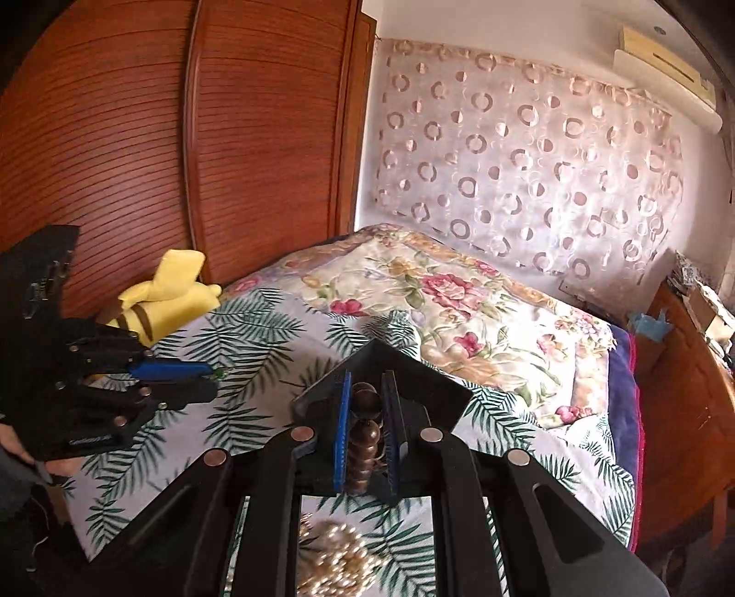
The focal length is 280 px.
Is the wooden wardrobe at (184,152) in excess of 30 centimeters from the lens? Return JSON.
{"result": true}
Camera-to-yellow plush toy at (166,299) range, in centimetres? No need to be exact. Return JSON.
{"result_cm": 56}
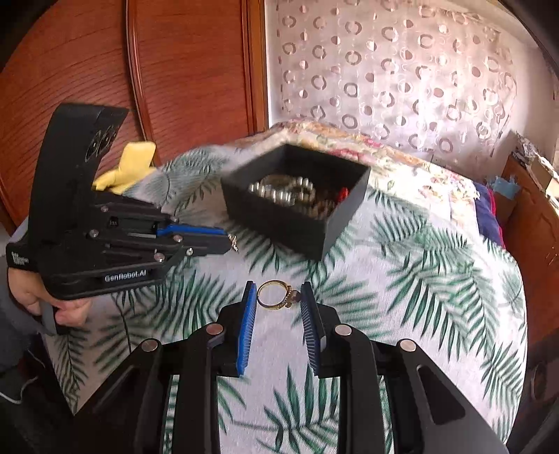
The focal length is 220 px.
Is the small set stone at (276,296) in excess of 50 centimeters from the lens? Return JSON.
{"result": false}
Camera-to-spot at pixel (423,151) range, in centimetres? No need to be exact. Return JSON.
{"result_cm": 152}
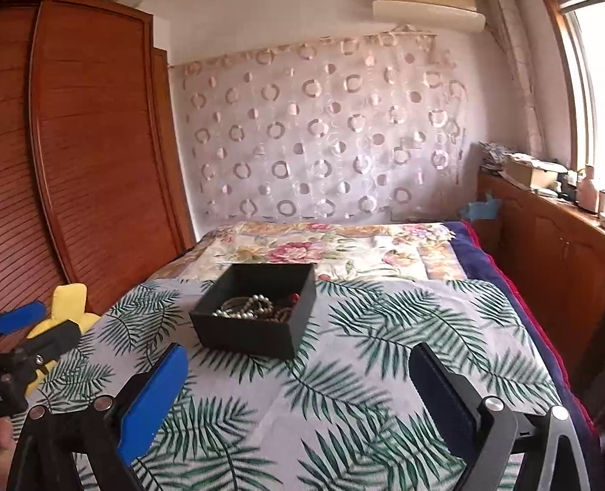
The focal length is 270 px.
Is the spot at pixel (211,58) in excess of 360 centimeters from the lens? Return JSON.
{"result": false}
Camera-to-yellow plush toy at (66,302) range, in centimetres? No need to be exact. Return JSON.
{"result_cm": 49}
